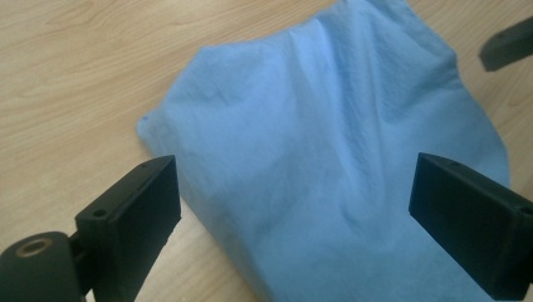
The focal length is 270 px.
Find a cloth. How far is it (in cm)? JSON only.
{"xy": [327, 156], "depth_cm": 17.2}
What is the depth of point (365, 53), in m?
0.19
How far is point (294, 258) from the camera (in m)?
0.15
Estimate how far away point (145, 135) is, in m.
0.17
